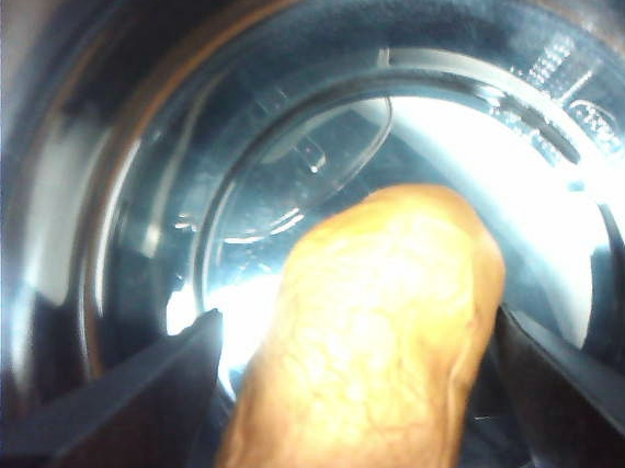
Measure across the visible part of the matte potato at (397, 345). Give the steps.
Physical size ≈ 4.0 cm
Endpoints: (274, 311), (477, 367)
Apparent size = √((477 − 274)² + (367 − 311)²) = 211 px
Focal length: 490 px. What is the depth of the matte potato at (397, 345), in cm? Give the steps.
Distance from the camera = focal length × physical size / apparent size = 490 × 4.0 / 211 = 9.3 cm
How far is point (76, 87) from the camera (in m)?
0.125
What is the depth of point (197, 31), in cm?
13.7
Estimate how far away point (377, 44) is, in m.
0.154
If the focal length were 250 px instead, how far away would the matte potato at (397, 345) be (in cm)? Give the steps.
Distance from the camera = focal length × physical size / apparent size = 250 × 4.0 / 211 = 4.7 cm
